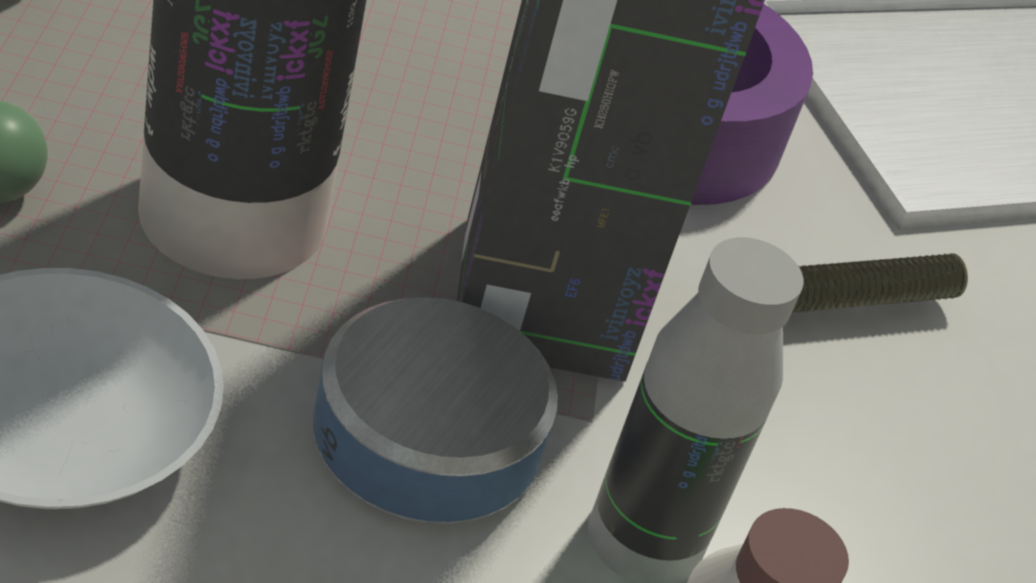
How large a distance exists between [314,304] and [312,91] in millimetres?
93

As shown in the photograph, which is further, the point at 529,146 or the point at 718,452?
the point at 529,146

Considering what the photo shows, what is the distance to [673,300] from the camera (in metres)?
0.710

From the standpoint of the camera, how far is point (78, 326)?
24.32 inches

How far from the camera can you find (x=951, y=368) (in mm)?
716

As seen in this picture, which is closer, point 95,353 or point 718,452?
point 718,452

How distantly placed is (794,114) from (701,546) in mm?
240

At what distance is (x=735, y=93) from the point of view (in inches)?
29.22

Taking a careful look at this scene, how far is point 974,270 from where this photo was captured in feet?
2.517

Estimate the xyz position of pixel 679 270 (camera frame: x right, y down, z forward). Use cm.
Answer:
(6.9, -0.9, 72.4)

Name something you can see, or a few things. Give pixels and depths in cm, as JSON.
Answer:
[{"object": "bottle", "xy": [696, 415], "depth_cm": 54.0}]

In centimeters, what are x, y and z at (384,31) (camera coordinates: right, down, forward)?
(-6.3, -12.3, 80.4)

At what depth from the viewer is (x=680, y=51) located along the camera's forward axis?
56.1cm

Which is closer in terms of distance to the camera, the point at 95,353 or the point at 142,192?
the point at 95,353

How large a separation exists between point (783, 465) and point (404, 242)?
17.9 cm

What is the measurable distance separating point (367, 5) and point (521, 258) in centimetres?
24.0

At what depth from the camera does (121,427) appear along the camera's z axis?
0.595 meters

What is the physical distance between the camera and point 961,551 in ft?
2.103
